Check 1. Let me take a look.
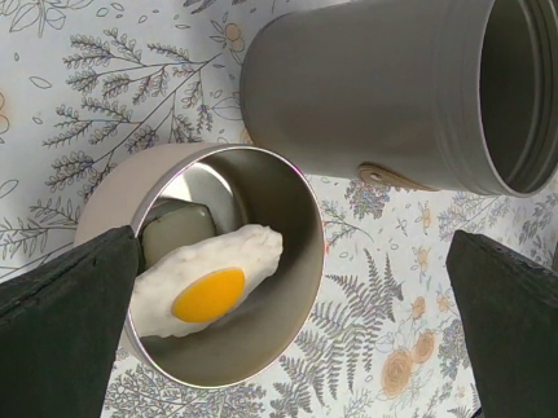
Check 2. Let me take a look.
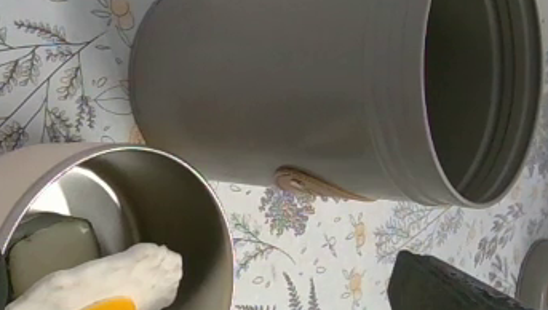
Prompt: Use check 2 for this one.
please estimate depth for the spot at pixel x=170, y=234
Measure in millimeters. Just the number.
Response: 311

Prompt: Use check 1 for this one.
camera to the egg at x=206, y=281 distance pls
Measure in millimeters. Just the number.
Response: 270

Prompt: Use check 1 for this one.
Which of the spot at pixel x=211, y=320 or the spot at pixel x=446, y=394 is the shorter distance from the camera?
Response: spot at pixel x=211, y=320

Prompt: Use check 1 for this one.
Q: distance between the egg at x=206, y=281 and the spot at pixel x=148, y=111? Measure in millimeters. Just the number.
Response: 96

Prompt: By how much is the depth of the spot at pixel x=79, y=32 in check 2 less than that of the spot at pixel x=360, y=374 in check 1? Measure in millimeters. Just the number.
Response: 127

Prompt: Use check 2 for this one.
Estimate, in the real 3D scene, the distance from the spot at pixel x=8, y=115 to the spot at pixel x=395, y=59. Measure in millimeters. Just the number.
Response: 161

